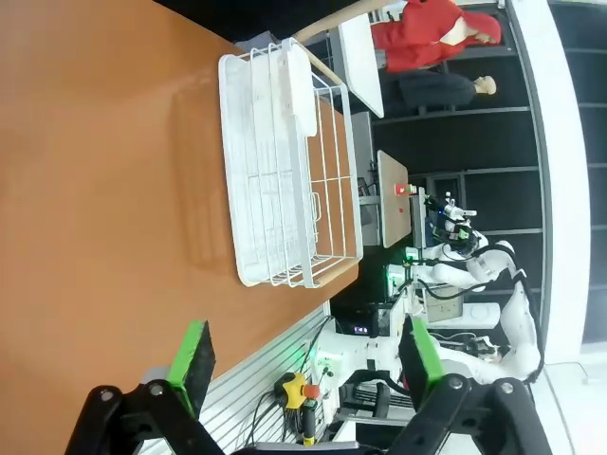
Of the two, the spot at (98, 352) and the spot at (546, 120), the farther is the spot at (546, 120).
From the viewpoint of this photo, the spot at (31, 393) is 0.24 meters away.
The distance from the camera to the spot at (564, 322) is 3.74 meters.
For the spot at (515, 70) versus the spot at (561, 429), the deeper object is the spot at (515, 70).
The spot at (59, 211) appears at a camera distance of 0.30 meters.
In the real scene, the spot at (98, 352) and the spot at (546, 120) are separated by 5.00 meters, point to point.
